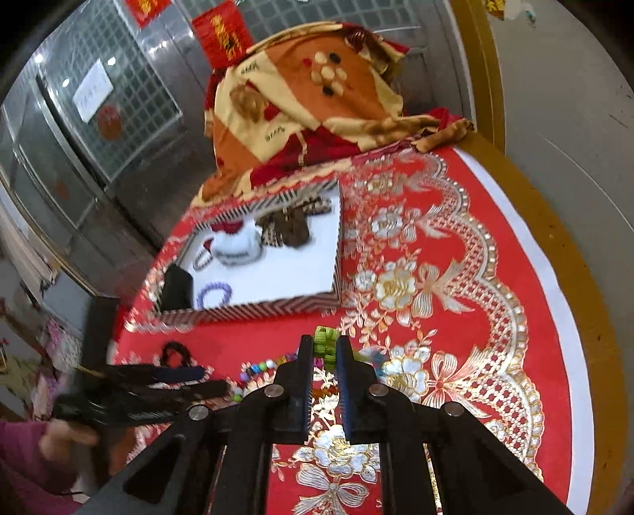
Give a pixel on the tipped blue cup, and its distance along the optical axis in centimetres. I can't spot any tipped blue cup.
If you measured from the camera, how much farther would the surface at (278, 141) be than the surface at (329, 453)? 37.5cm
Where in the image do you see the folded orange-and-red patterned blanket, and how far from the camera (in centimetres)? (301, 111), 49.1cm
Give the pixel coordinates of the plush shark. I can't find the plush shark in this picture.
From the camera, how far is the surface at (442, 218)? 29.7cm
